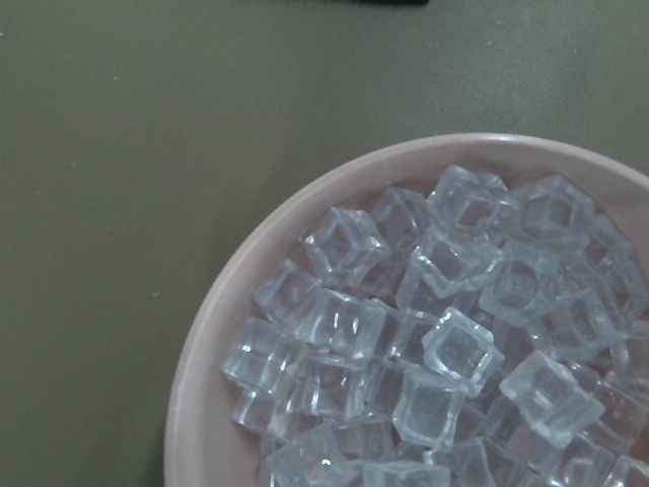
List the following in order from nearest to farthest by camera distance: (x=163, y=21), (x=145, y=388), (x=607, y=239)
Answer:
(x=607, y=239) < (x=145, y=388) < (x=163, y=21)

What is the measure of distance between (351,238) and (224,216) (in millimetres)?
104

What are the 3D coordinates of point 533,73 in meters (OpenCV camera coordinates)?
(0.114, -0.092, 0.256)

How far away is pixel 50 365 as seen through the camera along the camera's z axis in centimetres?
25.0

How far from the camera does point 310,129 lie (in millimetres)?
258

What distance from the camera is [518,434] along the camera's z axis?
16.8 cm

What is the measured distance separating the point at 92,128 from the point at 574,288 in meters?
0.253

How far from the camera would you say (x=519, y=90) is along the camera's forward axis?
0.837 feet

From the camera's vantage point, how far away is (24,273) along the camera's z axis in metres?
0.256

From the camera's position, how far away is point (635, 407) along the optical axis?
0.162 m

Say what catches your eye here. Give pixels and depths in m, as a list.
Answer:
- ice cubes (446,346): 0.173 m

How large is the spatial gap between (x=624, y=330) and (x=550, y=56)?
0.532ft

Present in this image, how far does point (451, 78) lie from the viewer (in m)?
0.257

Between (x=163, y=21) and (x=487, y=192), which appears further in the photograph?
(x=163, y=21)

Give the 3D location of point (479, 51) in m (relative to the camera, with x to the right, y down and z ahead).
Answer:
(0.085, -0.105, 0.259)

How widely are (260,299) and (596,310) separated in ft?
0.394

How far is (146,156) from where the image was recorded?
260 mm

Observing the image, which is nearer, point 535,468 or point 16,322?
point 535,468
